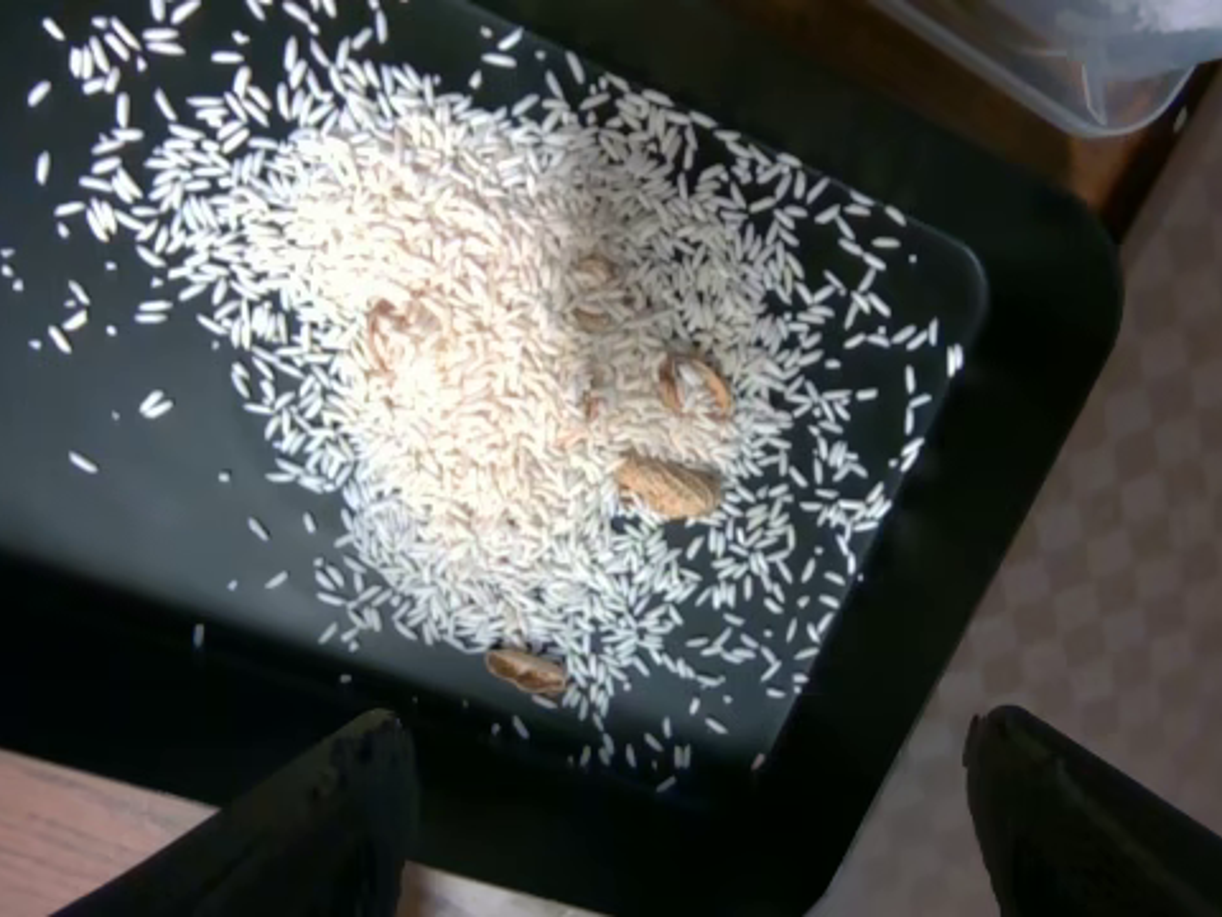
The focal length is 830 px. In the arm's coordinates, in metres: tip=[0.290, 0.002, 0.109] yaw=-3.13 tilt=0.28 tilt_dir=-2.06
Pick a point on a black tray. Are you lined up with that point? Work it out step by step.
Black tray: at (36, 663)
Where the gripper would land: (620, 500)
Offset right in the picture ~ -0.130 m
Offset up in the picture ~ -0.031 m
Picture right, in the arm's axes = (cos(yaw), sin(yaw)) = (cos(-3.13), sin(-3.13)) = (-1.000, -0.012)
Picture up, in the arm's axes = (-sin(yaw), cos(yaw)) = (0.012, -1.000)
Move = offset right * picture right + offset up * picture up = -0.130 * (-1.000, -0.012) + (-0.031) * (0.012, -1.000) = (0.130, 0.033) m
Target = tip + move = (0.290, 0.002) + (0.130, 0.033) = (0.420, 0.035) m
Distance to move = sqrt(0.130**2 + 0.033**2) = 0.134 m
Lined up (within 0.02 m)? 0.134 >= 0.02, so no
